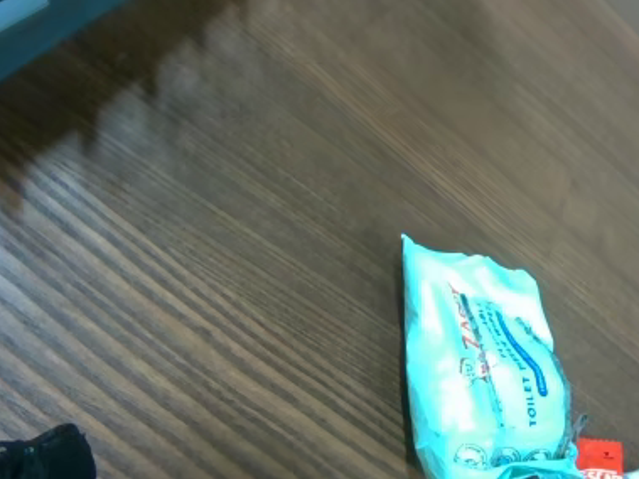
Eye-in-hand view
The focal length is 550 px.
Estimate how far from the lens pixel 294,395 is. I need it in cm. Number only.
20.8
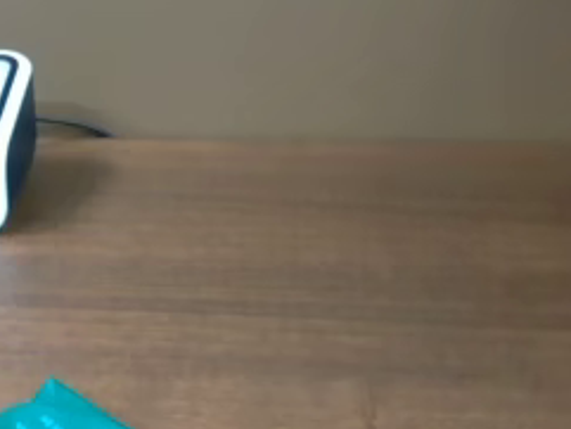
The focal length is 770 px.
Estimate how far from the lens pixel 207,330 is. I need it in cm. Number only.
41.5
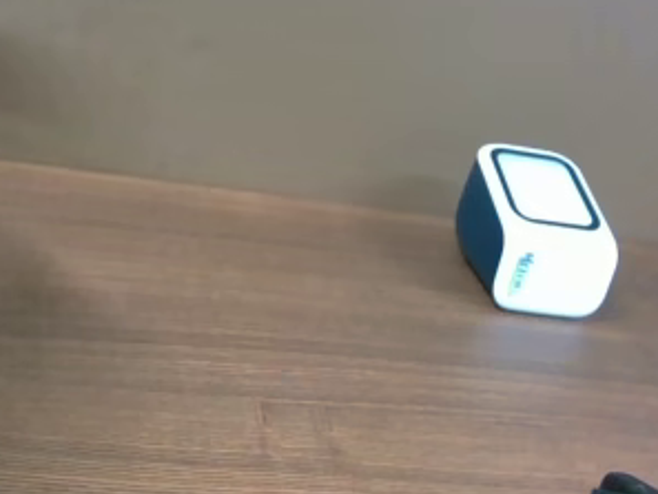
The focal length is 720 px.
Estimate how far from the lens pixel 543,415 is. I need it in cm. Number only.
44.9
